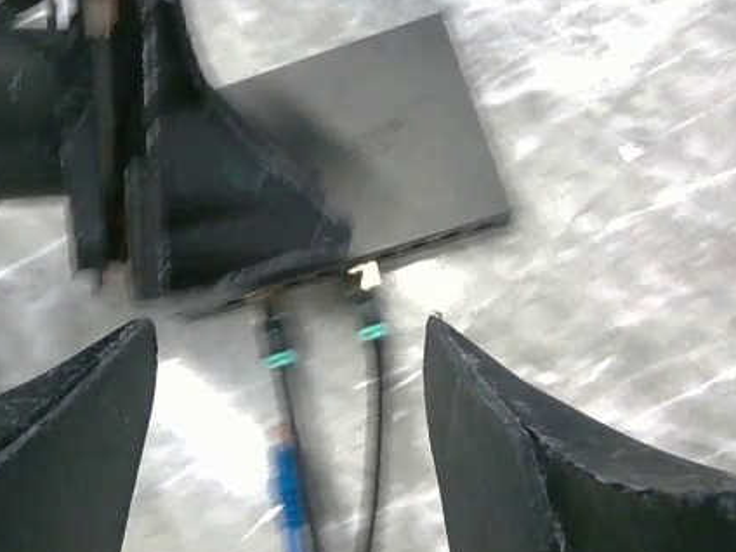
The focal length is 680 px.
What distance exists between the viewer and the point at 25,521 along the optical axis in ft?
0.264

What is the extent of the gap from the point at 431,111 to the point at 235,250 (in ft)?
0.387

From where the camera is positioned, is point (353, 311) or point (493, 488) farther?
point (353, 311)

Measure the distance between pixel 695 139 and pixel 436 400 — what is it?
24.0 centimetres

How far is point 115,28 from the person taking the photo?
0.182 m

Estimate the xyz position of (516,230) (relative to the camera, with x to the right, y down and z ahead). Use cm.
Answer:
(6.7, -2.1, 31.6)

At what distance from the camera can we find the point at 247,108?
31.3 centimetres

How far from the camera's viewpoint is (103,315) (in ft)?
1.085

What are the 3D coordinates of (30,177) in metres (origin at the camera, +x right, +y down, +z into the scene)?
(-0.102, -0.030, 0.197)

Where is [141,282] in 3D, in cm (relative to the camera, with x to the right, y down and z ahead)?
(-7.1, 0.2, 20.9)

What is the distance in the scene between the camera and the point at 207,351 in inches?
12.66

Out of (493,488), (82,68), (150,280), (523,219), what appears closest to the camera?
(493,488)

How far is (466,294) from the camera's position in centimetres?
31.4

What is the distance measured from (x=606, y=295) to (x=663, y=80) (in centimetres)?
10.4

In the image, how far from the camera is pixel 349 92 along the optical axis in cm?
30.8

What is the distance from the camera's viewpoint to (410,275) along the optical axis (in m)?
0.318

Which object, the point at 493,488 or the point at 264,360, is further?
the point at 264,360

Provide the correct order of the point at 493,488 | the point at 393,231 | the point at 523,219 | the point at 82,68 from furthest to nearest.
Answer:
the point at 523,219 > the point at 393,231 > the point at 82,68 > the point at 493,488

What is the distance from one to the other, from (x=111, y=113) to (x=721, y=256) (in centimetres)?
25.5

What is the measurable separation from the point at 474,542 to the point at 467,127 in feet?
0.735

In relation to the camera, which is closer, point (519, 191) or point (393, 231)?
point (393, 231)

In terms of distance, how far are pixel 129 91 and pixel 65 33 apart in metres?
0.023

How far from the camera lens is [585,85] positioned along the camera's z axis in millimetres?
324
